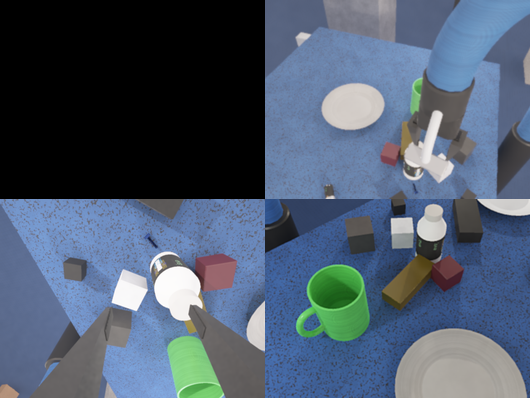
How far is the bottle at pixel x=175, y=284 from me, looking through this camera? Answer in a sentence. The range from the camera to the bottle at pixel x=175, y=284 is 14.7 centimeters.
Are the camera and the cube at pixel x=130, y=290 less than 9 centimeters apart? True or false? False
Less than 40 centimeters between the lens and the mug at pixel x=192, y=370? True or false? True
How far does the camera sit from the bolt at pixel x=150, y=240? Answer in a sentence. Judging by eye, the bolt at pixel x=150, y=240 is 20.7 centimeters from the camera.
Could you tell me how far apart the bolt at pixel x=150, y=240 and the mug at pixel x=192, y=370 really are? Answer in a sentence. The bolt at pixel x=150, y=240 and the mug at pixel x=192, y=370 are 23.0 centimeters apart.
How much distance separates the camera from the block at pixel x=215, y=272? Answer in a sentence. The block at pixel x=215, y=272 sits 19.5 centimeters from the camera.
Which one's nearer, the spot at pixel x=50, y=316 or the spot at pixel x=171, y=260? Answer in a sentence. Of the spot at pixel x=50, y=316 and the spot at pixel x=171, y=260, nearest the camera position is the spot at pixel x=171, y=260.
